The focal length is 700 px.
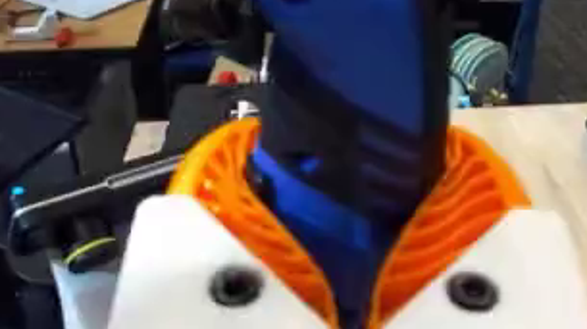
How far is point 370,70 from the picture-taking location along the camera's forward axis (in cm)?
14.0

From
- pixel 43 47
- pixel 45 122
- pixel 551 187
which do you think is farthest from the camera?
pixel 43 47

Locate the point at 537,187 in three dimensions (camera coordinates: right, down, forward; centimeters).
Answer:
(27.6, 2.6, 78.6)

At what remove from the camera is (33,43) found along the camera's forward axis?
4.499 feet

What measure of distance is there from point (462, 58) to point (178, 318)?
3.712ft

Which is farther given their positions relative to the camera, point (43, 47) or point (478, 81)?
point (43, 47)

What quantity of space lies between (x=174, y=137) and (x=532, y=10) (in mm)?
2101

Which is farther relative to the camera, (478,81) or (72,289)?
(478,81)

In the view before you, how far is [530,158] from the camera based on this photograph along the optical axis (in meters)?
0.836

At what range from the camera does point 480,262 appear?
0.400 feet

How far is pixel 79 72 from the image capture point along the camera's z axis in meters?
1.397

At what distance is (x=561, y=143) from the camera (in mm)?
863

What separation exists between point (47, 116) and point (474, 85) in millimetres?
663

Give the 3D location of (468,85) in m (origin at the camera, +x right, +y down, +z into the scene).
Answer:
(0.289, -0.130, 1.143)

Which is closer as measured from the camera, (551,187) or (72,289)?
(72,289)

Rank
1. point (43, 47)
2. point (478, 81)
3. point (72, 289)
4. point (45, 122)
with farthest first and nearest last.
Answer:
1. point (43, 47)
2. point (478, 81)
3. point (45, 122)
4. point (72, 289)

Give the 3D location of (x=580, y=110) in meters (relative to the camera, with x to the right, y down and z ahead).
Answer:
(0.387, -0.072, 0.929)

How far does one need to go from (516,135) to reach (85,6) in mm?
1035

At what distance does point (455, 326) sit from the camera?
111 mm

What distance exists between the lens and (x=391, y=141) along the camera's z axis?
5.67 inches

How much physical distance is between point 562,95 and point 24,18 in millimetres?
2348

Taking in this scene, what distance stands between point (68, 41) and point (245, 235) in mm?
1358

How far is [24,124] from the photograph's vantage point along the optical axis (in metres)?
0.907
